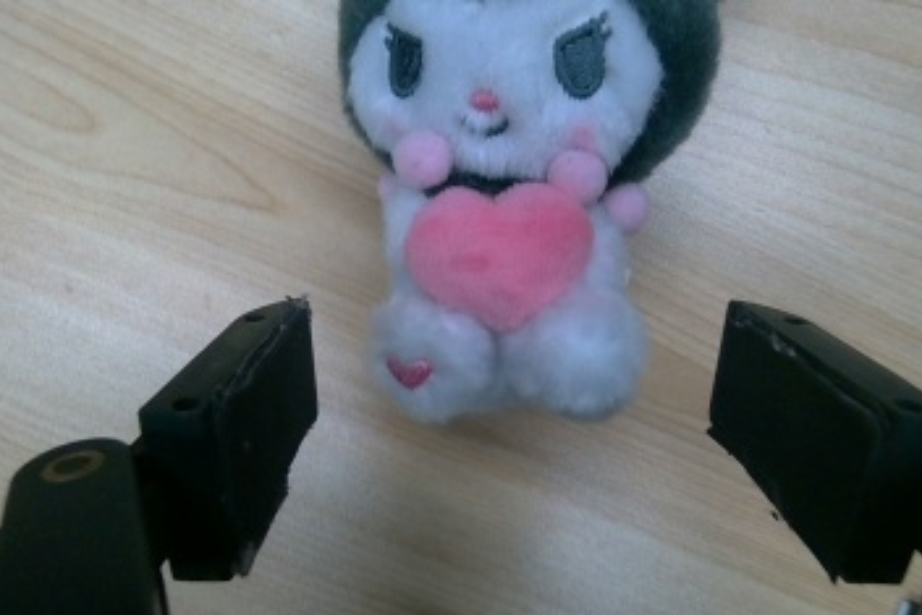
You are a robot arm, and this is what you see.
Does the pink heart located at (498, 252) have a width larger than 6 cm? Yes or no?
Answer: no
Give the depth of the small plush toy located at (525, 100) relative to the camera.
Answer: Depth: 9.3 cm.
